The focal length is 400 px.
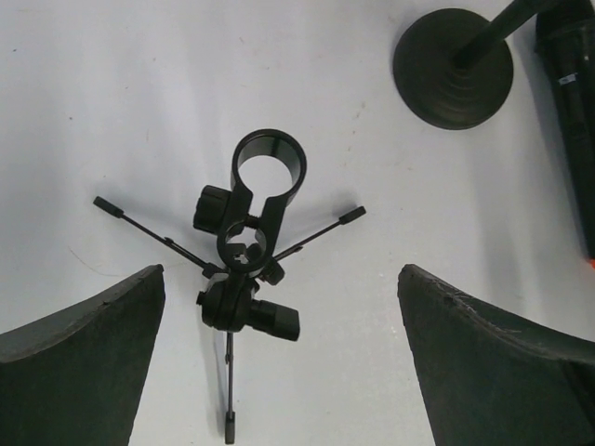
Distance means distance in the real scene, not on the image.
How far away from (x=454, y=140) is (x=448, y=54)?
0.075 meters

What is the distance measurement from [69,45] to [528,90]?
41.1 cm

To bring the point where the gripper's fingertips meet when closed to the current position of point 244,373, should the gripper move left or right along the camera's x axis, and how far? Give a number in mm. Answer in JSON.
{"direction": "left", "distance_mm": 37}

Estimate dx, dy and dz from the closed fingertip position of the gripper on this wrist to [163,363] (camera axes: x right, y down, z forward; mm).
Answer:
(-100, 92, 163)

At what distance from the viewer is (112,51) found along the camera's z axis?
328 millimetres

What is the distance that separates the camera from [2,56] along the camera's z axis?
0.314m

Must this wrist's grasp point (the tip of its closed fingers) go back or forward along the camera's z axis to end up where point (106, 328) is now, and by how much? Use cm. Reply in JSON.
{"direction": "back", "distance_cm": 5.0}

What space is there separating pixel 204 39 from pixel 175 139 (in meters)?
0.092

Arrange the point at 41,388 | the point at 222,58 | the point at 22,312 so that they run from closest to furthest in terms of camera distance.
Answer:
the point at 41,388
the point at 22,312
the point at 222,58

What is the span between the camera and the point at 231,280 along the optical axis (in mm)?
142

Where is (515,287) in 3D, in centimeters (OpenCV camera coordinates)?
(19.4, 5.8, 36.1)

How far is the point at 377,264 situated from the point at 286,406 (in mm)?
139

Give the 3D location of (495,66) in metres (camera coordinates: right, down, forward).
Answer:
(0.176, -0.140, 0.361)

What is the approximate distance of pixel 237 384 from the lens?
32.0 cm

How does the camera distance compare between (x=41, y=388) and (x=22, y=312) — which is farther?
(x=22, y=312)

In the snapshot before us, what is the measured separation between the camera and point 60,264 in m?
0.307

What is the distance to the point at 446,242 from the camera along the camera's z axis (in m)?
0.355

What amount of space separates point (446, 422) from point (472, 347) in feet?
0.095

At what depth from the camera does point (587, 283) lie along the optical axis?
37.2cm

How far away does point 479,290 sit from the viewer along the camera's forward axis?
1.168 feet

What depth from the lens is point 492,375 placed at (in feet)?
0.270

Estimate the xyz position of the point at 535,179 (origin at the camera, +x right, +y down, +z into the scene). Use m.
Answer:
(0.218, -0.040, 0.373)

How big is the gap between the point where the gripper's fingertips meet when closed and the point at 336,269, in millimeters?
195

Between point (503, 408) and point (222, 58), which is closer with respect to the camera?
point (503, 408)

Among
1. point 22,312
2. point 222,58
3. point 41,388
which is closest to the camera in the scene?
point 41,388

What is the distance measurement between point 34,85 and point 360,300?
321mm
